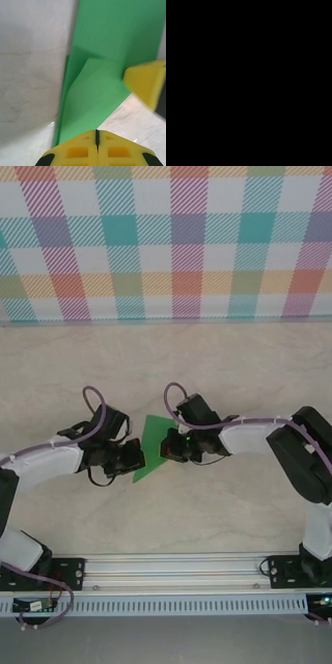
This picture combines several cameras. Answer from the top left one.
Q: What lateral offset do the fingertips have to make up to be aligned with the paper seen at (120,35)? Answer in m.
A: right by 0.019 meters
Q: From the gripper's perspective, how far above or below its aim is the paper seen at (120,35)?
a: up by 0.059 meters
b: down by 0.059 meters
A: a
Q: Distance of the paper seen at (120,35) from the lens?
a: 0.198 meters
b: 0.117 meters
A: b
